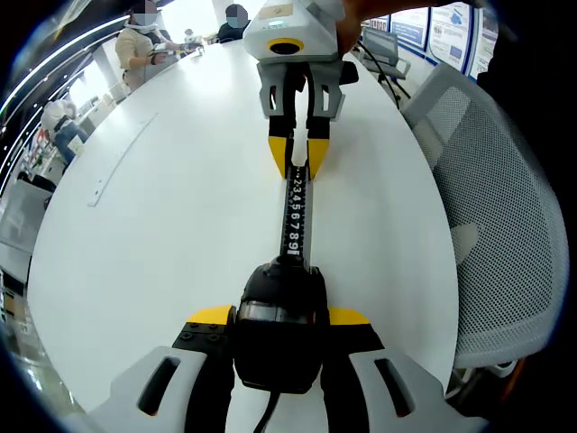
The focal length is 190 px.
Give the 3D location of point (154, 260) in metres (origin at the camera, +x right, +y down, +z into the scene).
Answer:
(-0.153, 0.046, 0.183)

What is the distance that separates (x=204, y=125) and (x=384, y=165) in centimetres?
31.0

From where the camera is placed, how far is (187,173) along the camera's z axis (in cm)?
24.2

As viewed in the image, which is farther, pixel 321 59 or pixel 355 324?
pixel 321 59

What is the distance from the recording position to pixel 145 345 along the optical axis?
134 millimetres

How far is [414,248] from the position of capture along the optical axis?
169 millimetres

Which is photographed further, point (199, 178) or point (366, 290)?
point (199, 178)

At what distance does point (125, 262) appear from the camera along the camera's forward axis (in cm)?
18.2

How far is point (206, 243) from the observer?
18.9cm

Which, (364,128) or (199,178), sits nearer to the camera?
(199,178)

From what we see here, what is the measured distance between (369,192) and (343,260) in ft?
0.291

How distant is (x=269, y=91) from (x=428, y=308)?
0.903ft

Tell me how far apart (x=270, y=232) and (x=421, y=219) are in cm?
17.7

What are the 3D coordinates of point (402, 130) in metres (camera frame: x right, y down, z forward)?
(0.210, -0.162, 0.264)

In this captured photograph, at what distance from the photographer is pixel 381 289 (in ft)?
0.508

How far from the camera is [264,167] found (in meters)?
0.233

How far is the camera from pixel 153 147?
291 mm

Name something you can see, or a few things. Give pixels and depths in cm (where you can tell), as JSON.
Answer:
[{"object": "blade", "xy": [297, 212], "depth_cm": 19.0}, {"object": "black tape measure case", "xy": [280, 318], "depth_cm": 7.2}, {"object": "grey mesh chair", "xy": [490, 207]}]
